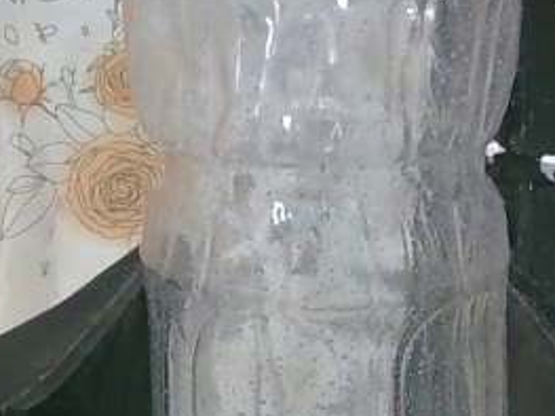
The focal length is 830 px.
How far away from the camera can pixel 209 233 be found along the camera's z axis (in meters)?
0.106

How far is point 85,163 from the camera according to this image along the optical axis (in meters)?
0.304

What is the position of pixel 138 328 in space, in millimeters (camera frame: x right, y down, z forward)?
(-19, 17, 117)

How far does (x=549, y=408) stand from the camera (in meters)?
0.094

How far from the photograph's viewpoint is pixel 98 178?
0.303 metres

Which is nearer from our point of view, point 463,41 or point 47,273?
point 463,41

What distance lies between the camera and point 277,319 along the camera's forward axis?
10.3cm

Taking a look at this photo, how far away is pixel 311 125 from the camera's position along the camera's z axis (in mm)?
100

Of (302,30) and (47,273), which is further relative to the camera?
(47,273)

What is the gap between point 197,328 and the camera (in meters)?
0.109

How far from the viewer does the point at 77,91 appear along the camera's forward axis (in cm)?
31.3

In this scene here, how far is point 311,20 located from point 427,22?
0.015 metres

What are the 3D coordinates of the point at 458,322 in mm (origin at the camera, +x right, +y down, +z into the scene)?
(24, 15, 107)

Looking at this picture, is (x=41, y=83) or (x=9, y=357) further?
(x=41, y=83)

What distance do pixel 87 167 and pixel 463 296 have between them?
0.218 metres

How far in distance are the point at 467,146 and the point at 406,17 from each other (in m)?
0.020

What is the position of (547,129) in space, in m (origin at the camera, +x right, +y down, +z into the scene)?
(0.109, -0.031, 0.326)

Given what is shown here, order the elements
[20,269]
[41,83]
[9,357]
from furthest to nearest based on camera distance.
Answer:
[41,83] → [20,269] → [9,357]

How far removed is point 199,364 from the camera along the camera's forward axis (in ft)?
0.358

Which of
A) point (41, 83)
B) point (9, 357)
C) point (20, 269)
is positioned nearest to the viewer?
point (9, 357)

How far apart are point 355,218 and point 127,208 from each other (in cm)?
20.8

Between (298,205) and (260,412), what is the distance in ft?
0.087

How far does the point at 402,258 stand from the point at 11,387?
47 millimetres
